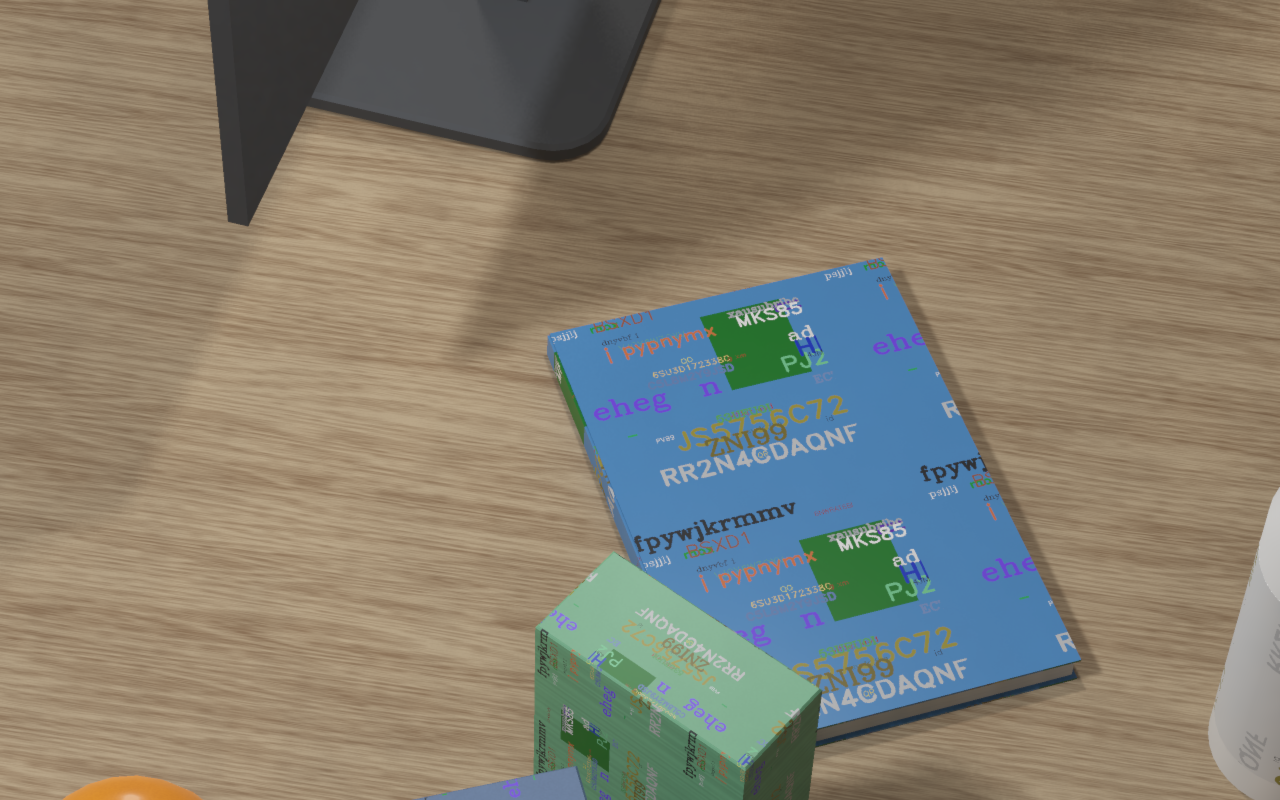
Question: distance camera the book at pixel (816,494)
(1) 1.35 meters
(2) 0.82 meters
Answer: 1

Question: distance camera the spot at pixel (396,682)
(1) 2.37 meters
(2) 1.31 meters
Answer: 2

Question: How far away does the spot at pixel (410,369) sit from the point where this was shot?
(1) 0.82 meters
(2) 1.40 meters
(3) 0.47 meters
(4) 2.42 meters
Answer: 2

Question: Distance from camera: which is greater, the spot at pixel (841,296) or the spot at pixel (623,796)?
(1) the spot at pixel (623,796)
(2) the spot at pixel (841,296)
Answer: 2

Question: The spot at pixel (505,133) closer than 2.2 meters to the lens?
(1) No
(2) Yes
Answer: 2

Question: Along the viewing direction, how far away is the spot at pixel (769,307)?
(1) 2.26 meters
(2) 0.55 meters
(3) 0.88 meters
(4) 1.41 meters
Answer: 4

